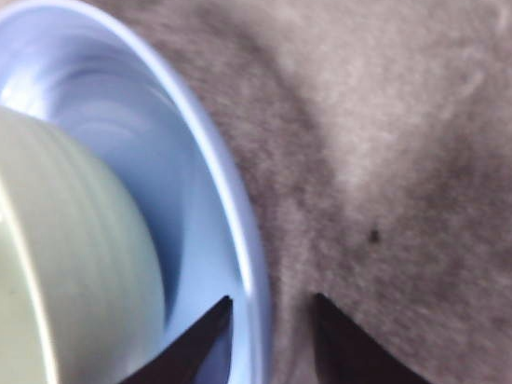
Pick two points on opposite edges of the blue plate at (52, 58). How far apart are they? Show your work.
Actual span ≈ 15.4 cm
Opposite edges: (15, 5), (269, 348)
Span in the image = √((269 − 15)² + (348 − 5)²) = 427 px
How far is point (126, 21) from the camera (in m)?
0.153
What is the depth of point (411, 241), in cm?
10.5
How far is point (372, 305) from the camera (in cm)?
11.3
